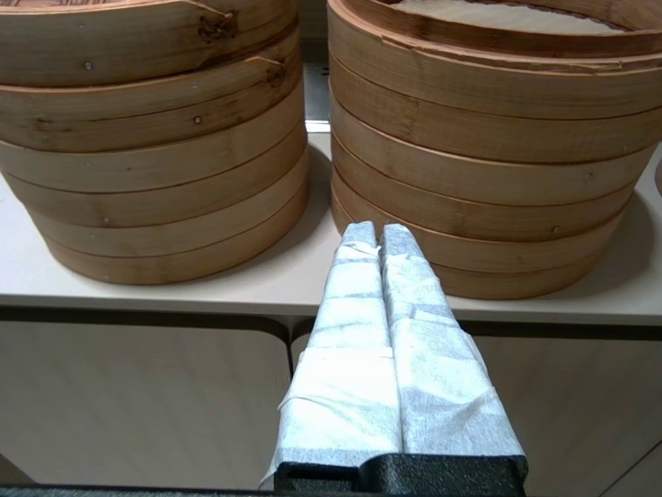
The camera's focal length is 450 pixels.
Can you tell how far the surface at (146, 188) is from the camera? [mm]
306
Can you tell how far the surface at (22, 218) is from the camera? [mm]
438
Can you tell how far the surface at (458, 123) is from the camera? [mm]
264
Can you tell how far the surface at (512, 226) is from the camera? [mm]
304
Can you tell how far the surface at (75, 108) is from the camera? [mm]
262
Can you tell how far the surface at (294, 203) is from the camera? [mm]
399
